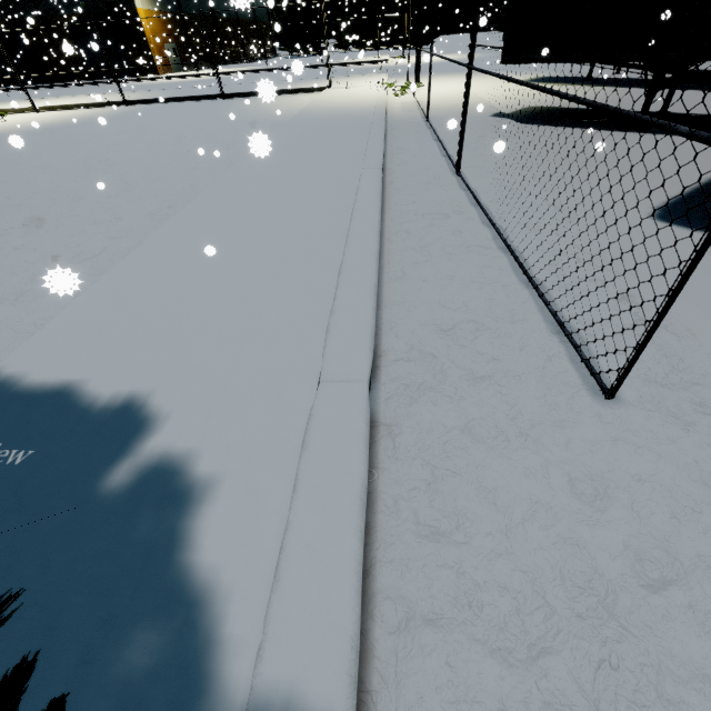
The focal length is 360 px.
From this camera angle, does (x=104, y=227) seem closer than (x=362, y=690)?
No

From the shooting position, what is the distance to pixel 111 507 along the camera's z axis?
71.1 inches

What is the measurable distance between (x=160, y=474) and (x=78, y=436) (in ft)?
2.22

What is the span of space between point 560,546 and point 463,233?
11.6 feet

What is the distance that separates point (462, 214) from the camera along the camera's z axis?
471cm

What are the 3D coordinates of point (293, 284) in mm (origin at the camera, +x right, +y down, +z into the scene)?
(-577, -660, 3324)

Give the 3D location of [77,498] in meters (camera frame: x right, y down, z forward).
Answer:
(-1.45, 0.74, 1.85)

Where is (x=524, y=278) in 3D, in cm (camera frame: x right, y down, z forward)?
(164, -75, 344)

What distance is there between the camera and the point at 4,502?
1.86 metres

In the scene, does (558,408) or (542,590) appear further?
(558,408)

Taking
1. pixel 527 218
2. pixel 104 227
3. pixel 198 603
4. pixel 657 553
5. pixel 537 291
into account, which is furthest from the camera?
pixel 104 227

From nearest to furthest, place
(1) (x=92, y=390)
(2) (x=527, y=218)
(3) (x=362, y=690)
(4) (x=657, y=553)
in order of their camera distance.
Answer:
(3) (x=362, y=690) → (4) (x=657, y=553) → (1) (x=92, y=390) → (2) (x=527, y=218)

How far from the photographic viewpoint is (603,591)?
1.53 m

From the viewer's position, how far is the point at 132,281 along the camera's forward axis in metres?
3.58

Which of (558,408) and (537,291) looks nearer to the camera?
(558,408)

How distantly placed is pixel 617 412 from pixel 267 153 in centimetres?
309

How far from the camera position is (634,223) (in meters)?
4.45

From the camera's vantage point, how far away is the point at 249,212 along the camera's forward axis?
15.8ft

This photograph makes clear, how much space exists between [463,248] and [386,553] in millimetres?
3316

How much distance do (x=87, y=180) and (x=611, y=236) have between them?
30.7 feet

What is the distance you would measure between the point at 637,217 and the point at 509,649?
5334 mm

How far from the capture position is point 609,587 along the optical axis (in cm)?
154

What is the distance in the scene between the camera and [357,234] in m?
3.97
